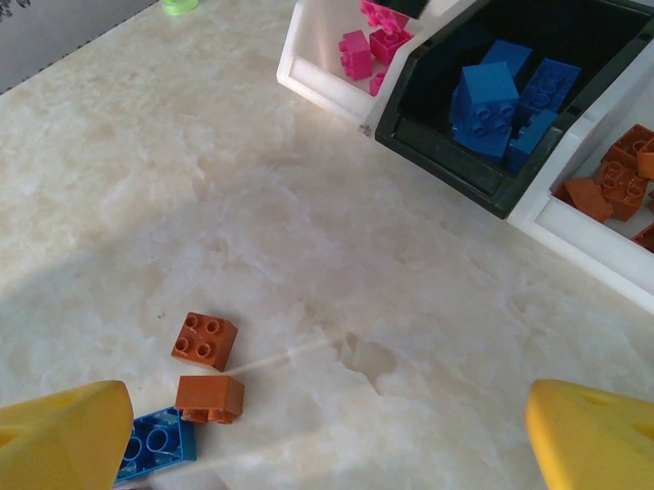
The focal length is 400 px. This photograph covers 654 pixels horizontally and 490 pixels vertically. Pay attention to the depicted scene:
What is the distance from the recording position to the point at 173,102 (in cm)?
41.9

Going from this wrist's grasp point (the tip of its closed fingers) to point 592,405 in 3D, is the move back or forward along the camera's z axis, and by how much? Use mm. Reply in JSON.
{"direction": "back", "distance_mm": 18}

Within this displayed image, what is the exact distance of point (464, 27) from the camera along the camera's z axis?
1.001ft

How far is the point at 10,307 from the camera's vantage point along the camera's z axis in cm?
31.8

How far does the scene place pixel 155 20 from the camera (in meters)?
0.50

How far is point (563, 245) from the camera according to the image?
25.1 centimetres

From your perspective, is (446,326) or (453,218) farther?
(453,218)

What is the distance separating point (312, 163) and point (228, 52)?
0.20m

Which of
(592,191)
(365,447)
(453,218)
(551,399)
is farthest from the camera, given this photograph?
(453,218)

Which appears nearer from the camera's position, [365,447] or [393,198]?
[365,447]

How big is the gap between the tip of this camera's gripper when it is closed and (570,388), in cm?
5.2

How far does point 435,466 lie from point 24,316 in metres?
0.32

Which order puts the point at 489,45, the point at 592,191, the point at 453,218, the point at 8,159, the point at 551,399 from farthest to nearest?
the point at 8,159
the point at 489,45
the point at 453,218
the point at 592,191
the point at 551,399

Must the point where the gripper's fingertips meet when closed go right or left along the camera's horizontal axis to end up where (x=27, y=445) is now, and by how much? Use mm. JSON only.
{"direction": "left", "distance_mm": 49}

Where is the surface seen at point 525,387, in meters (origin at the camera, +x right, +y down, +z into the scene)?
(0.122, 0.085, 0.245)

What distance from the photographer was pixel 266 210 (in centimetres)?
33.5

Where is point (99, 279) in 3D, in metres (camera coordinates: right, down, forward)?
(-0.184, 0.024, 0.322)

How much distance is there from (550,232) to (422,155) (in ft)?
0.34

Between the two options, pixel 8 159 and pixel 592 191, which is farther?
pixel 8 159

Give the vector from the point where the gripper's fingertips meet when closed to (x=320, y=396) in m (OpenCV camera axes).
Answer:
(-0.005, 0.059, 0.164)

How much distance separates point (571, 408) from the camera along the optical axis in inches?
3.05

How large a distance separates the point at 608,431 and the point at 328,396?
0.672 feet

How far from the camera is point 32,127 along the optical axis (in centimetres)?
42.7

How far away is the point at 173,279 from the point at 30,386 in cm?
12.2

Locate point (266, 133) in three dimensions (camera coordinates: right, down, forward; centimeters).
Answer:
(-5.8, -11.0, 37.9)

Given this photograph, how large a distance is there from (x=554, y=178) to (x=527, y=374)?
12.3cm

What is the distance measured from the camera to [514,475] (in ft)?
0.73
